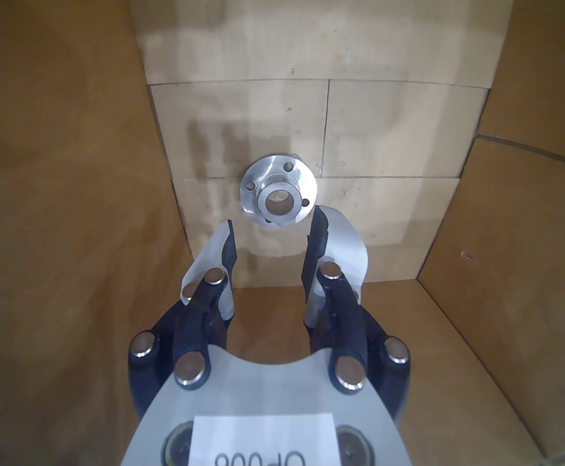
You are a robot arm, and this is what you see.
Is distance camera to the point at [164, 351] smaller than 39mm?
no

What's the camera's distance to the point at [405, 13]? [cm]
around 12.1cm

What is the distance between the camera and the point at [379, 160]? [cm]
around 17.0cm

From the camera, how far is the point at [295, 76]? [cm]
around 13.9cm

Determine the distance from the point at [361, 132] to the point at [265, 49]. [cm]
around 8.8cm

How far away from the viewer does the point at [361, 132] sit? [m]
around 0.159m

